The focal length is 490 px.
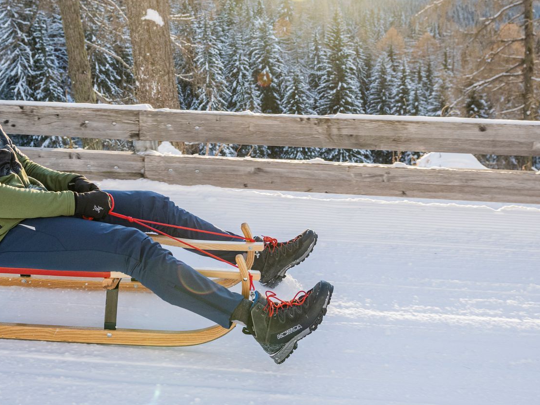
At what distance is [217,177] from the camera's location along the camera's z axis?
4763 millimetres

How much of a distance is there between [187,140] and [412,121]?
2.13 meters

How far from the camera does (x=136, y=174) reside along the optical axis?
15.9 ft

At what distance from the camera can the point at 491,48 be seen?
1121 cm

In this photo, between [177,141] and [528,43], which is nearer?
[177,141]

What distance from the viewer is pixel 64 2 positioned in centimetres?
786

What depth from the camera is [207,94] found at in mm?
9121

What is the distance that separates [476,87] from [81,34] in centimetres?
872

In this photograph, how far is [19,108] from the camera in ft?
15.6

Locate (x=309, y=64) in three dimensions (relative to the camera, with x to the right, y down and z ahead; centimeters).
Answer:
(369, -1320, 4608)

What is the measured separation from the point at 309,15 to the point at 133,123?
5881 centimetres

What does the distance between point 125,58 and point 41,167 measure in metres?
16.8

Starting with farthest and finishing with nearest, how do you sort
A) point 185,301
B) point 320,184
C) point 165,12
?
point 165,12 → point 320,184 → point 185,301

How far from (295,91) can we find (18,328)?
35.1 meters

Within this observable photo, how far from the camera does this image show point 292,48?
50.2m

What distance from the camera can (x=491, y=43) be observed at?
11193 millimetres

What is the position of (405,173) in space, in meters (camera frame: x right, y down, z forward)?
(1.21, -0.27, 4.51)

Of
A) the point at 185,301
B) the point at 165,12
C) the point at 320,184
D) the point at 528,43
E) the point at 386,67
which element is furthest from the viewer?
the point at 386,67

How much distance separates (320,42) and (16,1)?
36144mm

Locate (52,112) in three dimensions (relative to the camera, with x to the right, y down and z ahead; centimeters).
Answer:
(-221, -92, 475)

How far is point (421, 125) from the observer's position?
454 centimetres

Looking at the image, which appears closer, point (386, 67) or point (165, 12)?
point (165, 12)

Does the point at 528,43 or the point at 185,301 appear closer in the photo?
the point at 185,301
